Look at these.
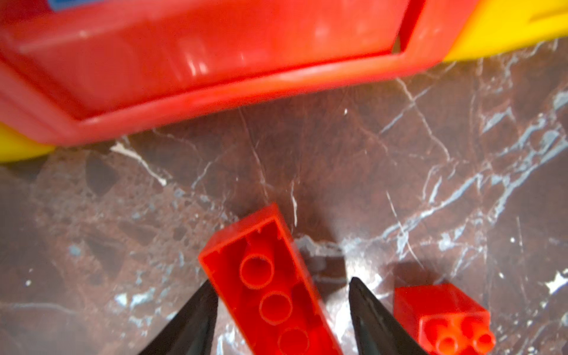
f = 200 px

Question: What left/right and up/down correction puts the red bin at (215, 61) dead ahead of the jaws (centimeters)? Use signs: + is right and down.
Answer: -1.7, -9.0

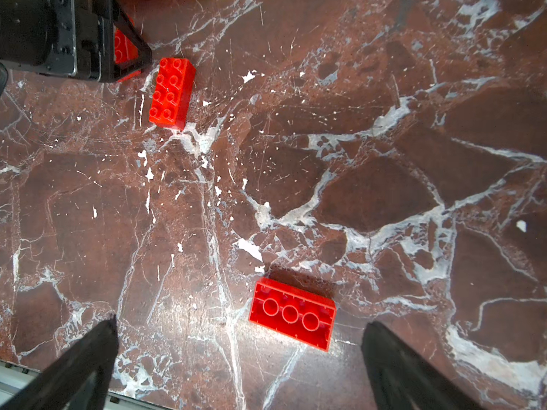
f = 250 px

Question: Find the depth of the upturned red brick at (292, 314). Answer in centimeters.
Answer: 20.3

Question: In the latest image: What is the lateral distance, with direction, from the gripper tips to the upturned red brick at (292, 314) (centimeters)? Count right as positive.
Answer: 4.4

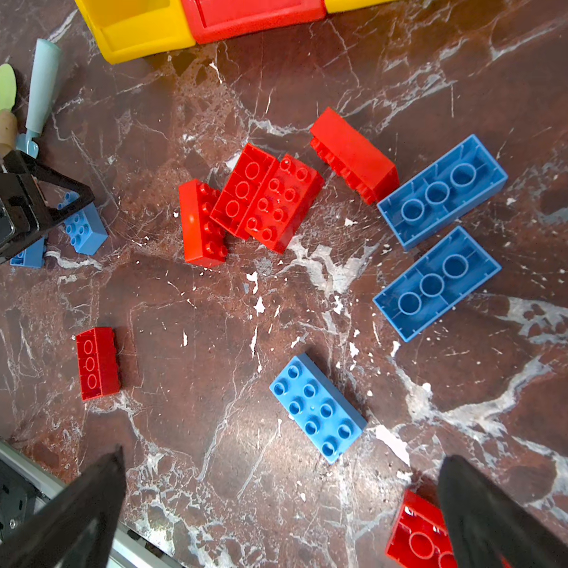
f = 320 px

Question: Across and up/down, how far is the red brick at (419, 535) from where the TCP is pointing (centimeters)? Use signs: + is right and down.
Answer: 8.2, 11.6

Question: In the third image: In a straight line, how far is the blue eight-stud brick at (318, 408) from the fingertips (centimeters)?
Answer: 12.8

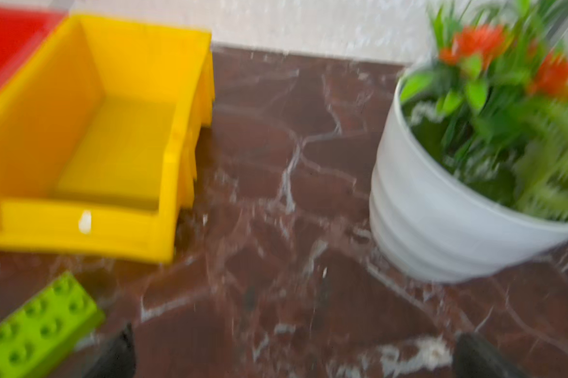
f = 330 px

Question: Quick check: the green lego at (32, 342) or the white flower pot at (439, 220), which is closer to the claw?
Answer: white flower pot

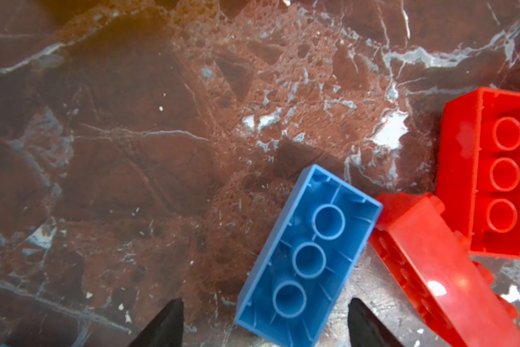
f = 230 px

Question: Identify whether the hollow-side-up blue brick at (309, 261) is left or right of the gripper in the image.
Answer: right

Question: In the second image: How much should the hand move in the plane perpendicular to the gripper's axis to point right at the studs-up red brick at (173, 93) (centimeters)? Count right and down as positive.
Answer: -6.4, -5.7

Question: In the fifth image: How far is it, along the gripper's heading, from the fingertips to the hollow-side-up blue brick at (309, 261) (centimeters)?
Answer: 0.7

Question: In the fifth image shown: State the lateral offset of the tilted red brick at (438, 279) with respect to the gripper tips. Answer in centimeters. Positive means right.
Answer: 6.3

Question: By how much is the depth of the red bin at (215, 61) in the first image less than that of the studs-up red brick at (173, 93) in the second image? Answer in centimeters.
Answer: 19.7

